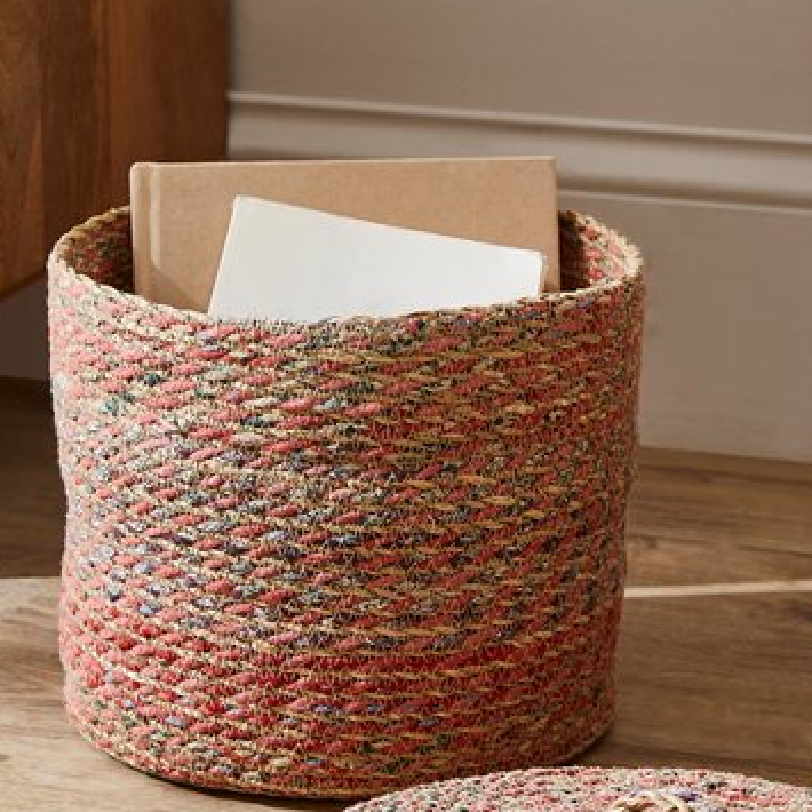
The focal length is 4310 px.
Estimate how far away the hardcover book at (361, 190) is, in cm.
214.0
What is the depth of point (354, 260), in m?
2.10
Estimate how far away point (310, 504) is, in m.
1.99
